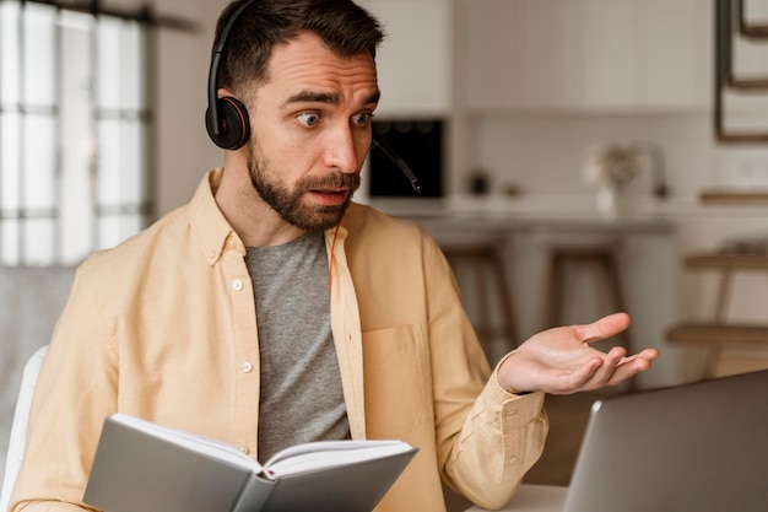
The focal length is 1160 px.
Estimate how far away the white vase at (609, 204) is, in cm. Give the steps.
Opposite edges: (595, 202), (628, 202)
Physical size ≈ 21.1 cm
Size in pixels = 628 − 595 = 33 px
Depth = focal length × physical size / size in pixels = 1160 × 21.1 / 33 = 741.7 cm
